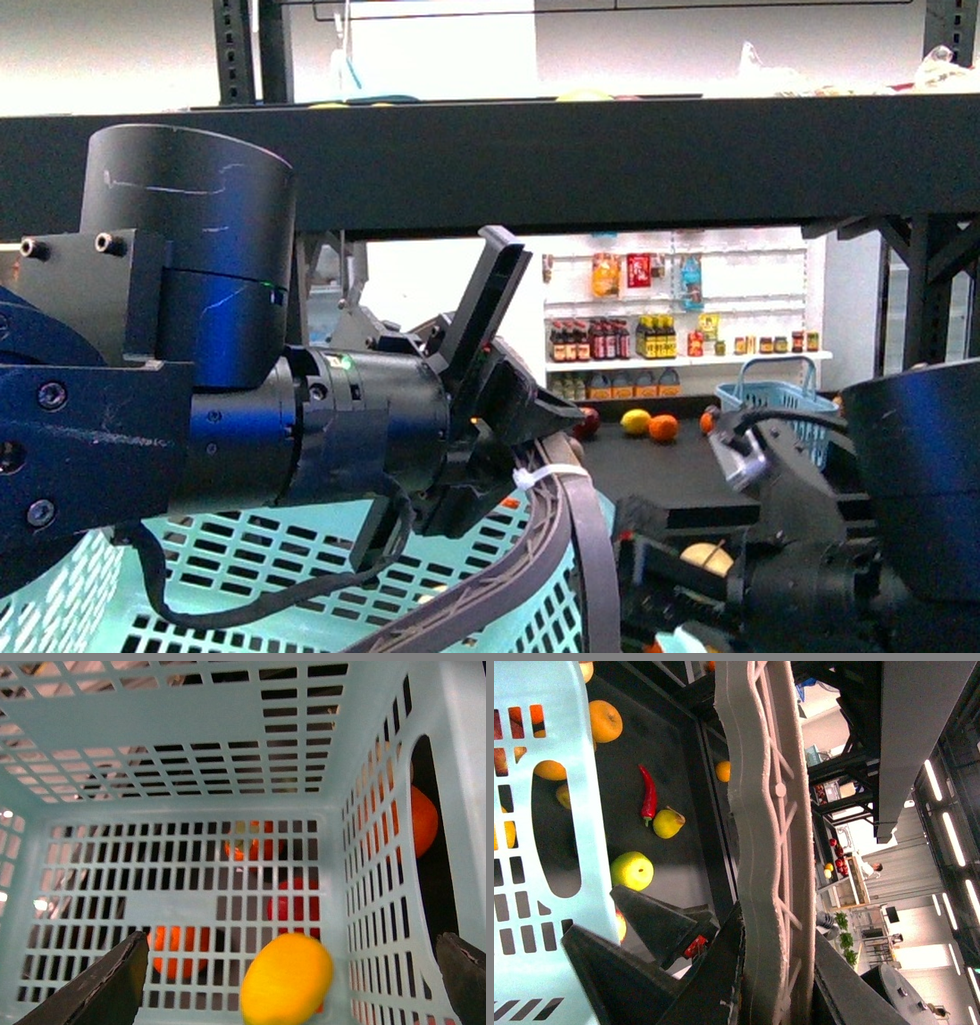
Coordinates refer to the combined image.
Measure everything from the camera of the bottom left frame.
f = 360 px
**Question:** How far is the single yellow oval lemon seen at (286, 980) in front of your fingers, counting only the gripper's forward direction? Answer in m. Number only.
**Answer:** 0.111

